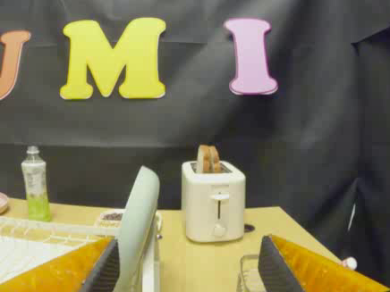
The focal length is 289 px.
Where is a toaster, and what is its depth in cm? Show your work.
Pixel: (213, 201)
Endpoints: (182, 201), (244, 201)
Apparent span = 244 - 182 = 62 px
Actual span ≈ 12.3 cm
Distance from the camera = focal length · actual span / apparent span = 289 · 12.3 / 62 = 57.3 cm
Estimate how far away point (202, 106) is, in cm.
93.2
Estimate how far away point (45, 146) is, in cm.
86.7
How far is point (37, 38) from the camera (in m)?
0.865
